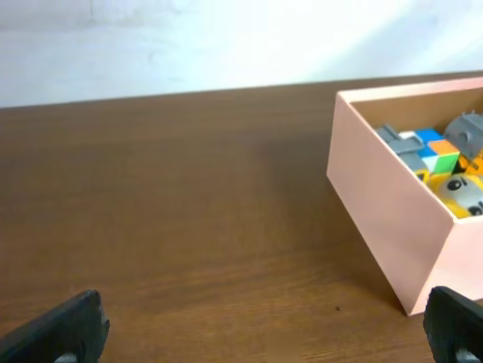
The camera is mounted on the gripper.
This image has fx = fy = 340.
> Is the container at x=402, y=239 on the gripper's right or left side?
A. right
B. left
A
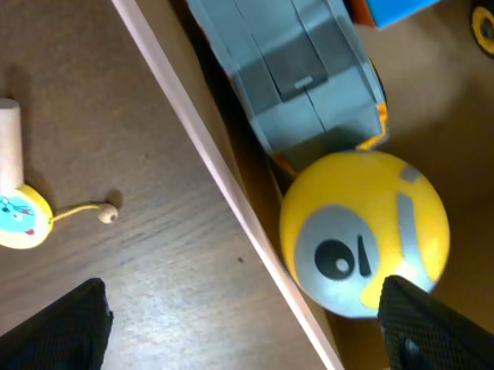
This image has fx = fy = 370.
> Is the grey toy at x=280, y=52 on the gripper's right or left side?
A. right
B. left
A
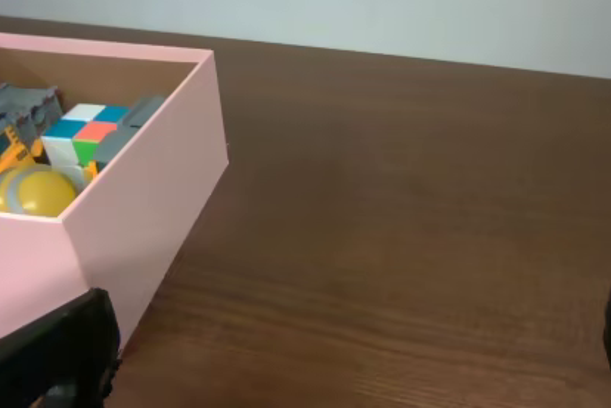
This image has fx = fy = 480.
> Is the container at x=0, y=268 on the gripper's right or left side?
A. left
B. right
A
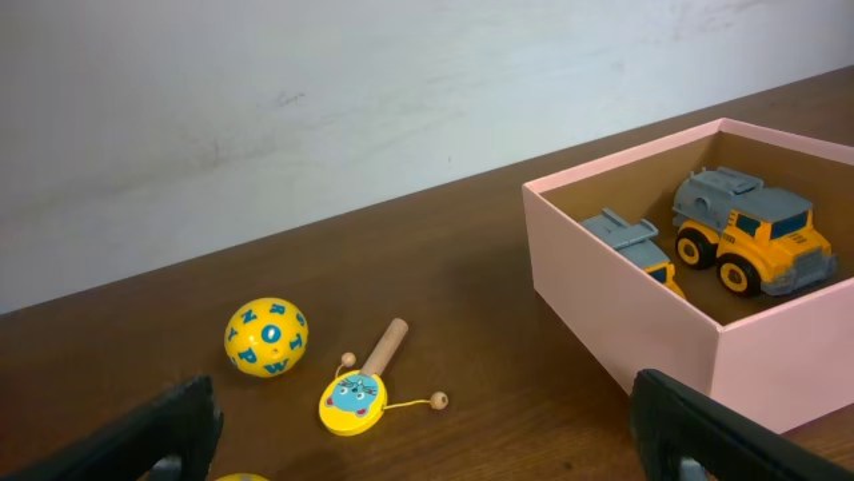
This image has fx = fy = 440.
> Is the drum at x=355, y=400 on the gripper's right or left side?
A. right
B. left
B
